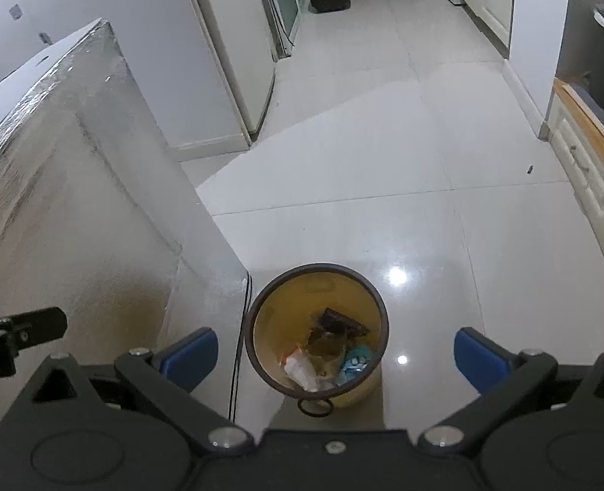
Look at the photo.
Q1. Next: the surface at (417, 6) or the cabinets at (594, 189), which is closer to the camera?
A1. the cabinets at (594, 189)

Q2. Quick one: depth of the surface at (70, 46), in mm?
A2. 360 mm

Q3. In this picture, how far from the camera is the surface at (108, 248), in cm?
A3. 45.1 cm

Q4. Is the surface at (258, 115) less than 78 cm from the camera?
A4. no

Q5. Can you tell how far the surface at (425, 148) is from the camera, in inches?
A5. 44.4 in

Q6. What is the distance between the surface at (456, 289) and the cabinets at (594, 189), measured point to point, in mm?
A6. 495 mm

